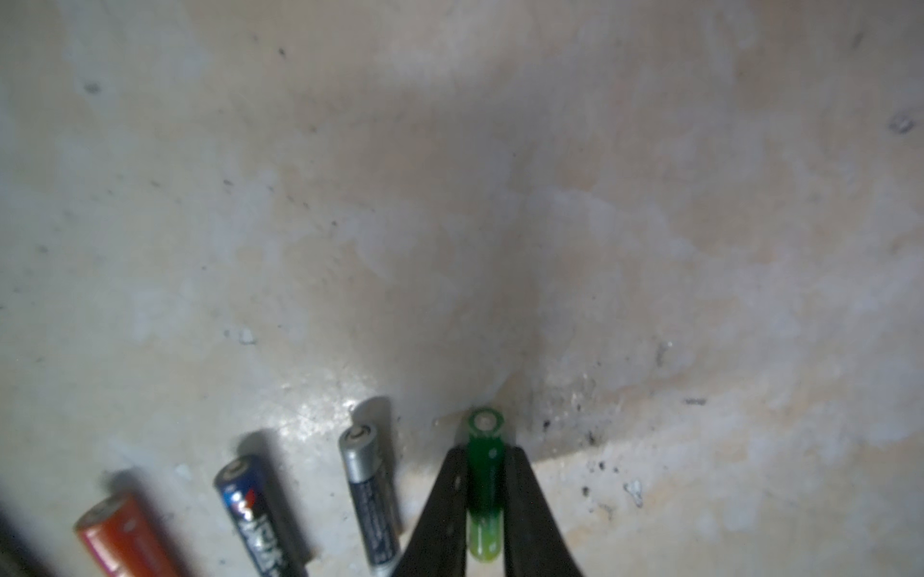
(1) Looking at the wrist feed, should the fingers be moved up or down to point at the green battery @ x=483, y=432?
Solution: up
